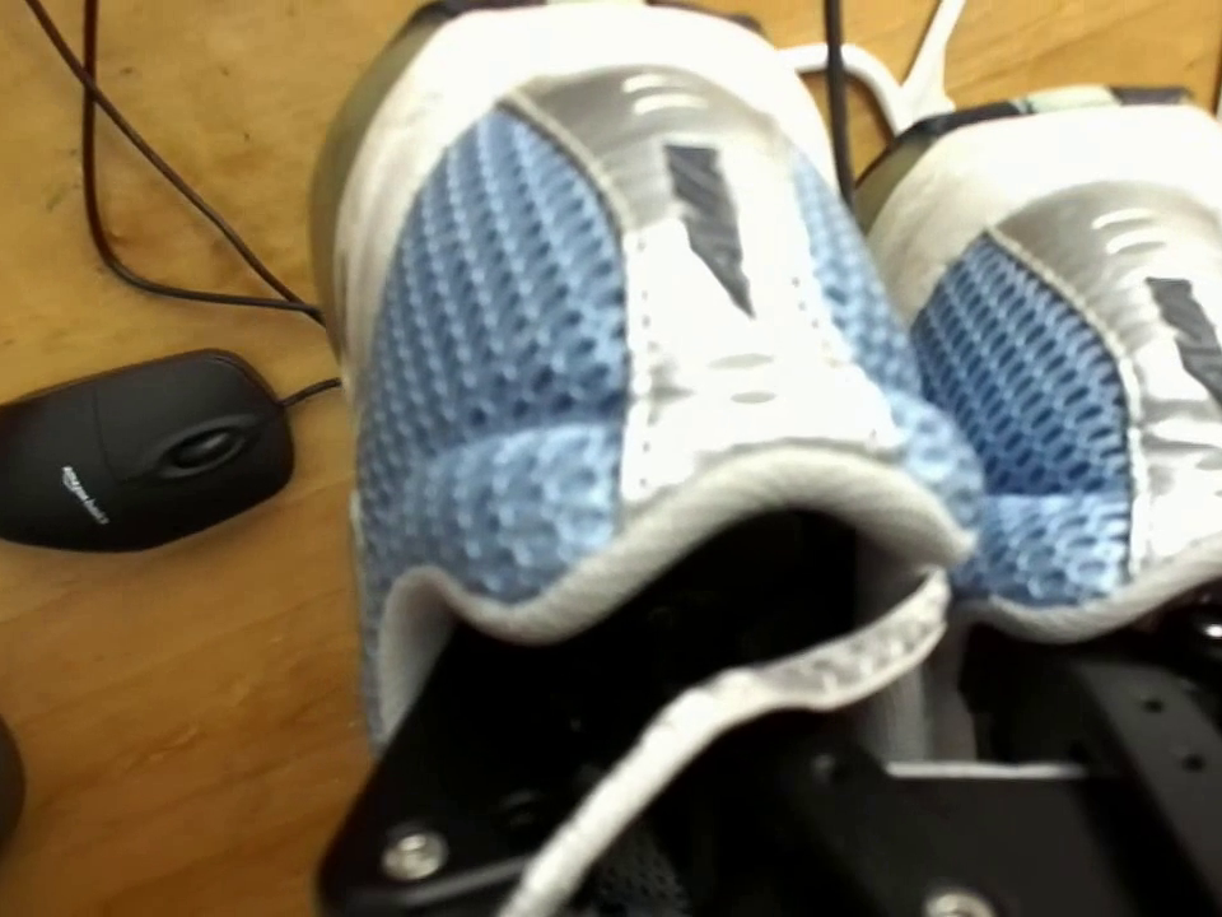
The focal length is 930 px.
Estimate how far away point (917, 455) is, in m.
0.098
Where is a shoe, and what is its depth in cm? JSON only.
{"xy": [1066, 214], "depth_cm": 14.1}
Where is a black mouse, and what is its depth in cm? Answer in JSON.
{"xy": [127, 456], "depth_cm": 29.4}
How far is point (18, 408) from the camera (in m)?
0.293
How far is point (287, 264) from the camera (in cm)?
30.2
